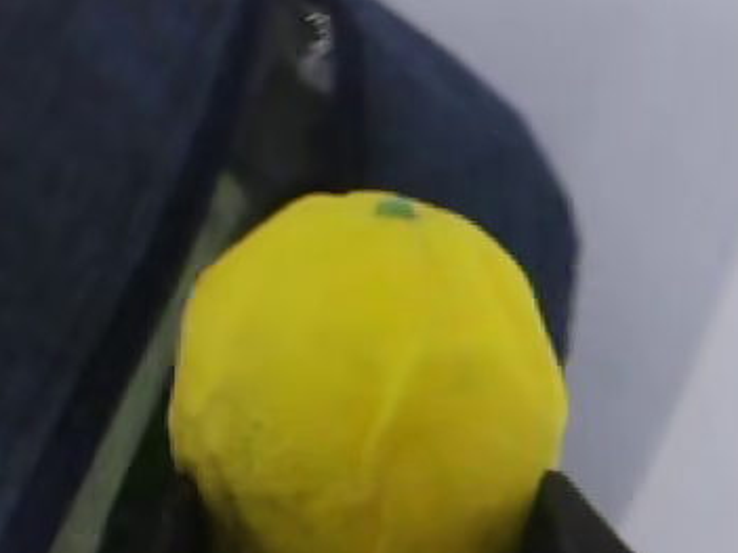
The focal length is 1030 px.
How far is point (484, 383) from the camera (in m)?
0.108
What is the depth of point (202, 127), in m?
0.155
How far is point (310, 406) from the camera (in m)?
0.104
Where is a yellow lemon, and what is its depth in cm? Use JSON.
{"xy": [371, 406], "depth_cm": 10.3}
